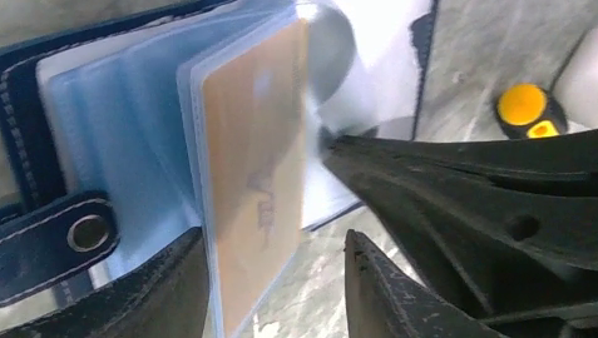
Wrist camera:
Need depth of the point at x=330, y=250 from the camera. 0.246 meters
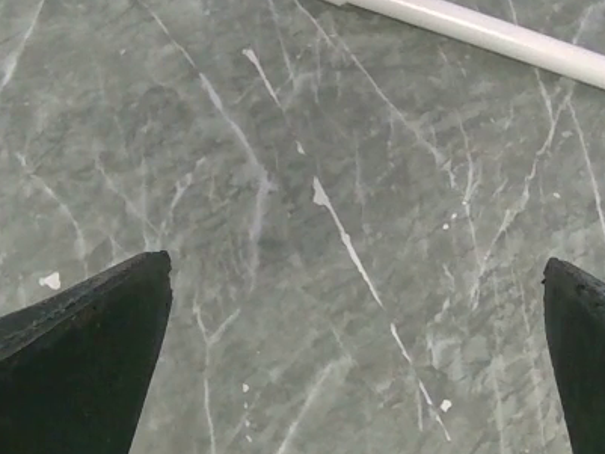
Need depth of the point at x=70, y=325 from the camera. 0.108 meters
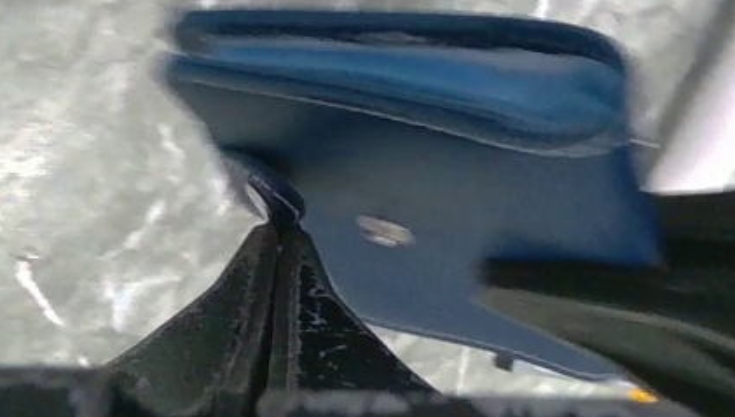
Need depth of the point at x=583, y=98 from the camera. 0.096 meters
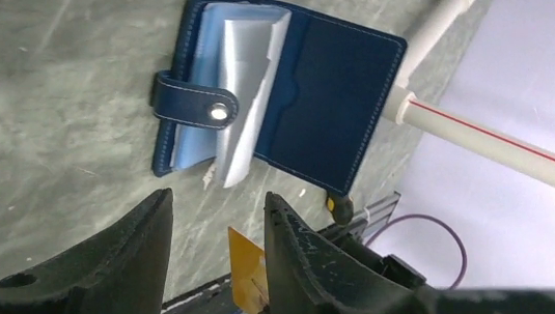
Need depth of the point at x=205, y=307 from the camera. 0.405 meters
